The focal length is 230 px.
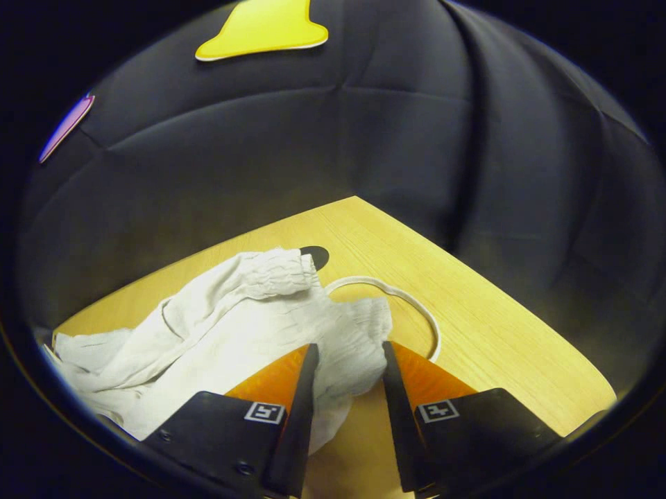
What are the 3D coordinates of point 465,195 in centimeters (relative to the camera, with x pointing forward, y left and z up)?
(37.6, -26.3, 12.5)

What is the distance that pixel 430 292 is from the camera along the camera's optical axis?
0.190m

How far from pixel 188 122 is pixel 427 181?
0.384 metres

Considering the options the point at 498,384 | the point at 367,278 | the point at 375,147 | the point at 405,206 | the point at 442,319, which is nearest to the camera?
the point at 498,384

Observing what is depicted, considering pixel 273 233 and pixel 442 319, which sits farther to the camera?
pixel 273 233

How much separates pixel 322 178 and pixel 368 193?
90mm

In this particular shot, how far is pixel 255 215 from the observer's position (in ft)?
1.028

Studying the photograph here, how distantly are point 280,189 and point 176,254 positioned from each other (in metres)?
0.205

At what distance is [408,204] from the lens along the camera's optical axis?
1.294ft

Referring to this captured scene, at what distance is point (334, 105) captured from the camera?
221mm

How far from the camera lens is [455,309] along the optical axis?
0.166 meters

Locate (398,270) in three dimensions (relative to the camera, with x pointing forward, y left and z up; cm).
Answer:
(22.3, -6.8, -2.5)

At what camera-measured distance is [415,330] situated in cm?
16.3

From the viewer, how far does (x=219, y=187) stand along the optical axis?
0.250m

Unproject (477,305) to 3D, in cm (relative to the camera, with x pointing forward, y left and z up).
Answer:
(16.2, -12.8, -5.6)

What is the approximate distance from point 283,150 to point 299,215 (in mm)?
127

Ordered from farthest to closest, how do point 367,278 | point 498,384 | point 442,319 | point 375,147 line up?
point 375,147 > point 367,278 > point 442,319 > point 498,384

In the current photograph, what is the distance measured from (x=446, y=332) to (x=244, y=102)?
0.320 metres

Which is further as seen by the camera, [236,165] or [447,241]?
[447,241]

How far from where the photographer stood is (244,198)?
0.281m

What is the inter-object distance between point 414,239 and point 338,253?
97 mm

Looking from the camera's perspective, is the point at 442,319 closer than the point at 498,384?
No

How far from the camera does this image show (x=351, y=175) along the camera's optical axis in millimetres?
322
